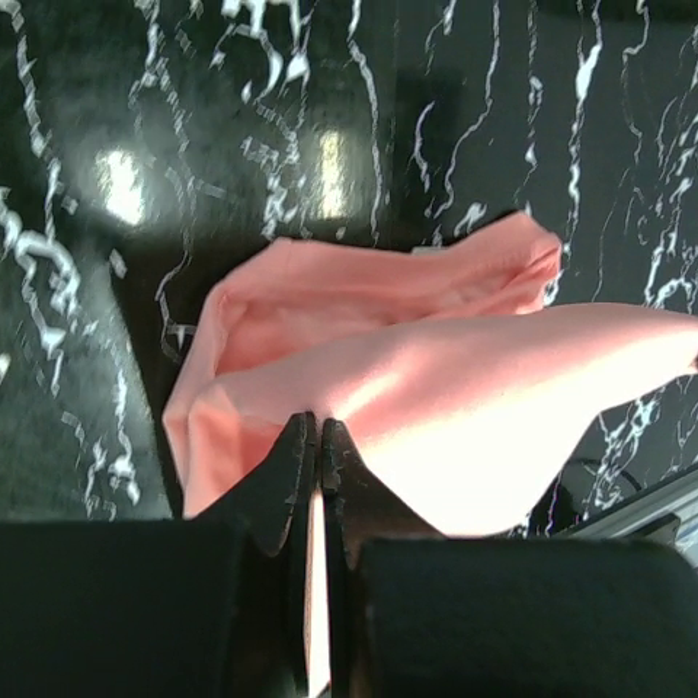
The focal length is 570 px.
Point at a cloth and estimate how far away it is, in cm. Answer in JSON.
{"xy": [466, 388], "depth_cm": 18.6}
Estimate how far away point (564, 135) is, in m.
0.316
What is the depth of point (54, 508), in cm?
25.2
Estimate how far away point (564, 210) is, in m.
0.339
